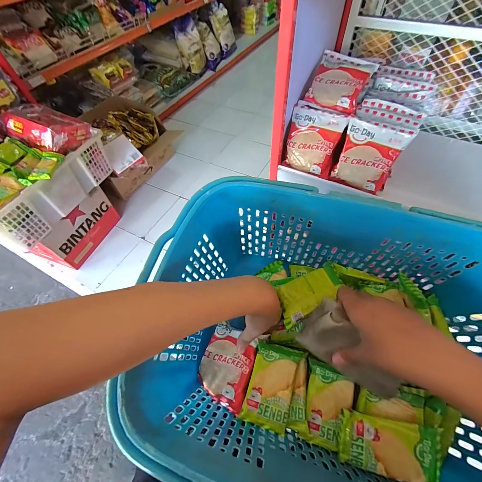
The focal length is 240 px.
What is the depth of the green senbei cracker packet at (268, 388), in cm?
31.2
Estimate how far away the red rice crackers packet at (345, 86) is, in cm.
40.6
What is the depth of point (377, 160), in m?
0.378
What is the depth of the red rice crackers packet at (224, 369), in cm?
34.8
